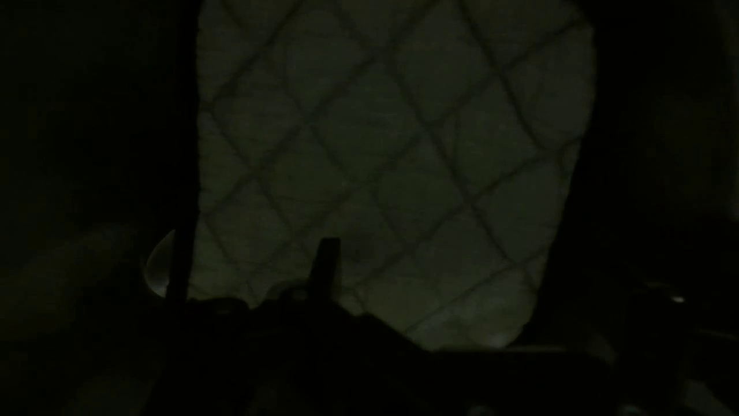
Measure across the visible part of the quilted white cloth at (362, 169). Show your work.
True size ≈ 14.2 cm
Endpoints: (200, 165), (569, 176)
Apparent size = sqrt((569 - 200)^2 + (176 - 165)^2) = 369 px
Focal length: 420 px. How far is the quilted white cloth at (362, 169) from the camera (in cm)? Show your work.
Distance from the camera = focal length * true size / apparent size = 420 * 14.2 / 369 = 16.2 cm
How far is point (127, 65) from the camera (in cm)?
14.2
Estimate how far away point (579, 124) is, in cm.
15.0
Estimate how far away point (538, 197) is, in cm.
16.2
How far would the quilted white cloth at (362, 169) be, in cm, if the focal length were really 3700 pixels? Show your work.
Distance from the camera = focal length * true size / apparent size = 3700 * 14.2 / 369 = 142.4 cm
